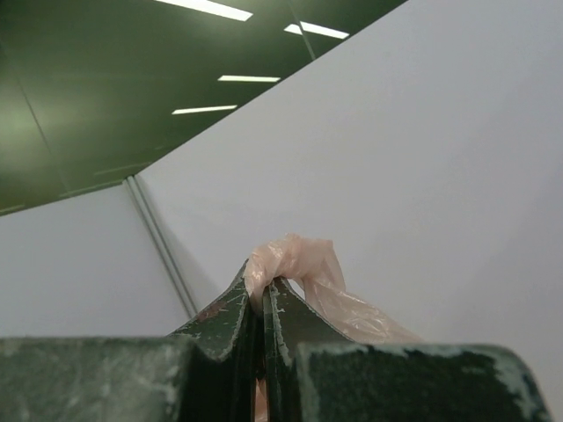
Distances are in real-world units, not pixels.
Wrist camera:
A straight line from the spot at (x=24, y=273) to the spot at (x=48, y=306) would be 86 millimetres long.
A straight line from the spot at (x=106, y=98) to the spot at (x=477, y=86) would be 1283 millimetres long.
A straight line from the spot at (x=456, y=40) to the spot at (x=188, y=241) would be 760 millimetres long.
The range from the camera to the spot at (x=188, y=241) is 1022 millimetres.
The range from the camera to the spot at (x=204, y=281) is 1033 millimetres.
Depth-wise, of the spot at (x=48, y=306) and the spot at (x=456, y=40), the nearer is the spot at (x=456, y=40).
